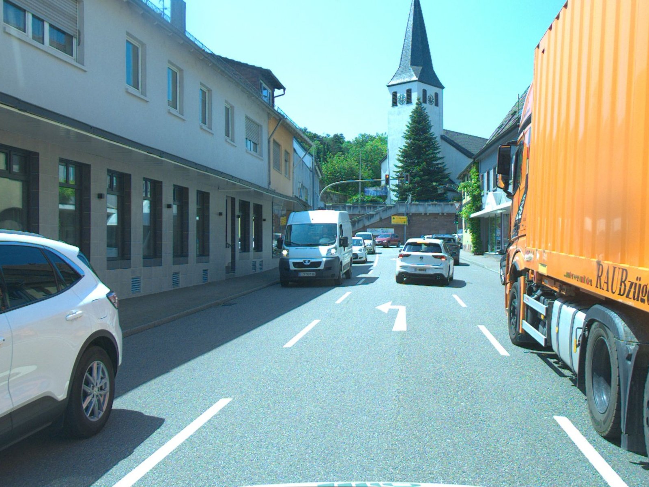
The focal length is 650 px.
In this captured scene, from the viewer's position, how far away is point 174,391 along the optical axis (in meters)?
6.92

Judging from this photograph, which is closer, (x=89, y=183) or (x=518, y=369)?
(x=518, y=369)

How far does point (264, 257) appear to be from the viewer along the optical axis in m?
27.9

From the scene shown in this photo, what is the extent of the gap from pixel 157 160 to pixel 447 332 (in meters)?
7.86

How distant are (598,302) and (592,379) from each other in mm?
1196

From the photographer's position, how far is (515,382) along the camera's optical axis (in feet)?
23.3

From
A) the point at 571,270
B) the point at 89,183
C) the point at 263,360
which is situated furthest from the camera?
the point at 89,183

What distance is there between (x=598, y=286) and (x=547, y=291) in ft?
10.9

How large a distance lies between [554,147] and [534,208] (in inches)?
53.0

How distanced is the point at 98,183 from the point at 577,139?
430 inches

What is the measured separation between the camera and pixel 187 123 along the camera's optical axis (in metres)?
19.5

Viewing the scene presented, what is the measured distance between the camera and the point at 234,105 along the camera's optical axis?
24131mm

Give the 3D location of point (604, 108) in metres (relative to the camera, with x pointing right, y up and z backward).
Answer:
(2.35, 1.08, -5.47)

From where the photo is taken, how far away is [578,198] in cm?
636

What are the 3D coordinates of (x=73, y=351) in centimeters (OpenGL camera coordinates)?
(-189, -77, -496)

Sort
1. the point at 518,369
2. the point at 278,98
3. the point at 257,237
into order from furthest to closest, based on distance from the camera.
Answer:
the point at 278,98, the point at 257,237, the point at 518,369

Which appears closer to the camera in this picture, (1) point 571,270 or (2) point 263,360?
(1) point 571,270

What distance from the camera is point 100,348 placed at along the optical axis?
5.39m

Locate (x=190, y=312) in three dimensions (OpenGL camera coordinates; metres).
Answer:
(-2.86, -1.40, -14.02)

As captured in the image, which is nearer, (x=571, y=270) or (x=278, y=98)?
(x=571, y=270)

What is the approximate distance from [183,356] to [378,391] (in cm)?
351

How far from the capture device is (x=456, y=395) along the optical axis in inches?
256

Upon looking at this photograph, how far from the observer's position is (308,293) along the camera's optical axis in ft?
60.4
